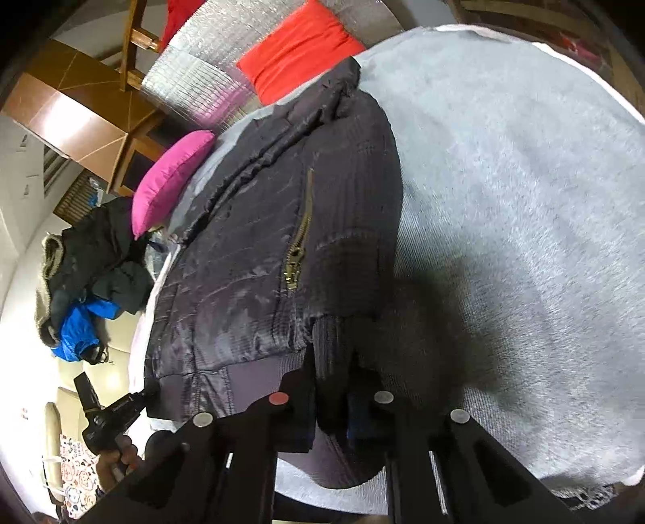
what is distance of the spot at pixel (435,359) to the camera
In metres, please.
0.119 m
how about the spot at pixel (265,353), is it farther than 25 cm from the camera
no
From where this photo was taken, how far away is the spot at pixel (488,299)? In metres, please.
0.111 m
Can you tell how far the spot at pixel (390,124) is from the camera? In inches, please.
8.7 in
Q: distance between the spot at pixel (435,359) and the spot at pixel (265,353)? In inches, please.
4.6 in
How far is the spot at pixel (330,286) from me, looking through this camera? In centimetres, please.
11.9 cm
